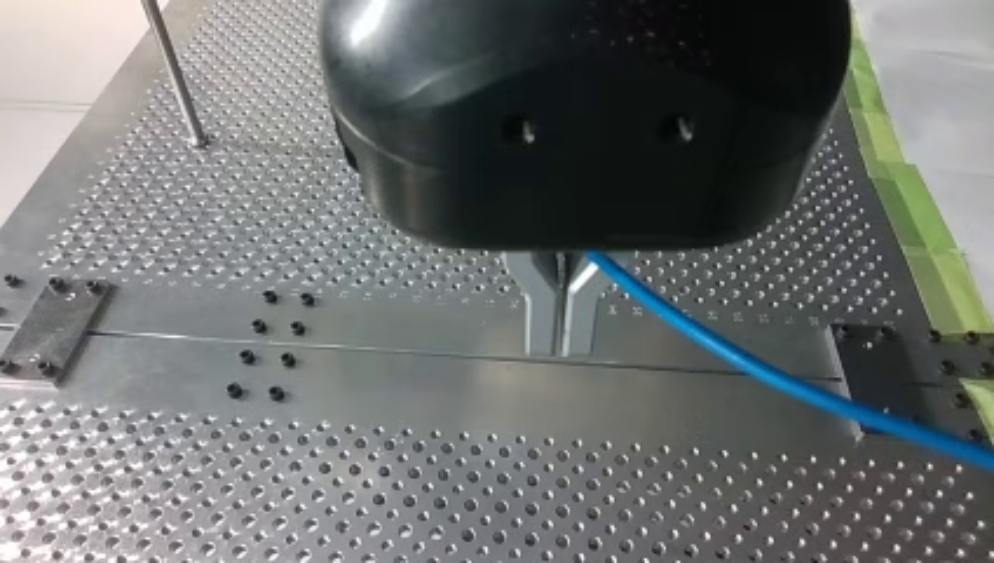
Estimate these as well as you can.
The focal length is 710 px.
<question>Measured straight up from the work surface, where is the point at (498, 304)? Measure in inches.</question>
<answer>0.0</answer>
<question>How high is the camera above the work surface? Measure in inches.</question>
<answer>17.3</answer>
